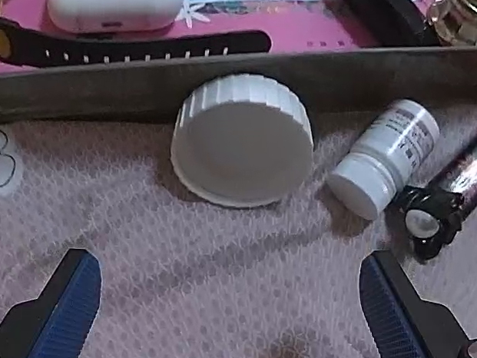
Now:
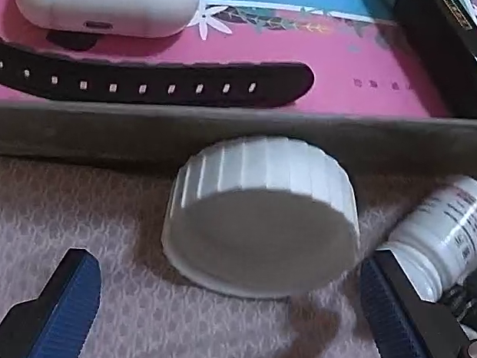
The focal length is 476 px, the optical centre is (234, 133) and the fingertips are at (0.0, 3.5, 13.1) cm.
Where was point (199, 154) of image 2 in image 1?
[190, 95]
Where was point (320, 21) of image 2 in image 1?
[277, 4]
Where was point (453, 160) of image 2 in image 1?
[394, 91]
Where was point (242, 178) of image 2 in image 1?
[218, 99]
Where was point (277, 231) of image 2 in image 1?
[258, 150]
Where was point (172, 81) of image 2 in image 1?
[167, 50]
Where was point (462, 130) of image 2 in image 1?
[392, 61]
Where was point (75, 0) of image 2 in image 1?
[93, 9]
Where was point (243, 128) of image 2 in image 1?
[217, 71]
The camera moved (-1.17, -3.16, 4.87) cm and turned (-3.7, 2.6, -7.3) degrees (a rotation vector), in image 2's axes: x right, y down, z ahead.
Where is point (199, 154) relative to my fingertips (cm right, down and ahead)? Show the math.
Same point in image 1: (190, 95)
Lens distortion: small
Without the rotation = (190, 95) rotated by (3.7, -2.6, 7.3) degrees = (175, 57)
Shift in y = 57 - 154 = -97 px
Pixels from centre = 57 - 133 = -76 px
Depth = (focal length * move down - pixels from centre * move ahead) / shift = (476 * (-3.16) - (-76) * 4.87) / (-97) = (-1504.16 - (-370.12)) / (-97) = -1134.04 / (-97) = 11.7 cm
Right of the camera = (x - centre x) * depth / focal length = (199 - 234) * 11.7 / 476 = -0.9 cm
Down from the camera = (y - centre y) * depth / focal length = (154 - 133) * 11.7 / 476 = 0.5 cm
From the fingertips = (right, down, depth) - fingertips = (-0.9, 0.5, 11.7) - (0.0, 3.5, 13.1) = (-0.9, -3.0, -1.4) cm
Between the fingers? no
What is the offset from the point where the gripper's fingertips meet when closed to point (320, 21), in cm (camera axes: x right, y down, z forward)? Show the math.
Same point in image 1: (277, 4)
Lens distortion: small
Without the rotation = (277, 4) rotated by (3.7, -2.6, 7.3) degrees = (274, -24)
Shift in x = 274 - 320 = -46 px
Pixels from centre = 274 - 234 = 40 px
Depth = (focal length * move right - pixels from centre * move ahead) / shift = (476 * (-1.17) - 40 * 4.87) / (-46) = (-556.92 - 194.8) / (-46) = -751.72 / (-46) = 16.3 cm
Right of the camera ~ 3.1 cm
Down from the camera ~ -4.0 cm
From the fingertips = (right, down, depth) - fingertips = (3.1, -4.0, 16.3) - (0.0, 3.5, 13.1) = (3.1, -7.5, 3.2) cm
Between the fingers? no
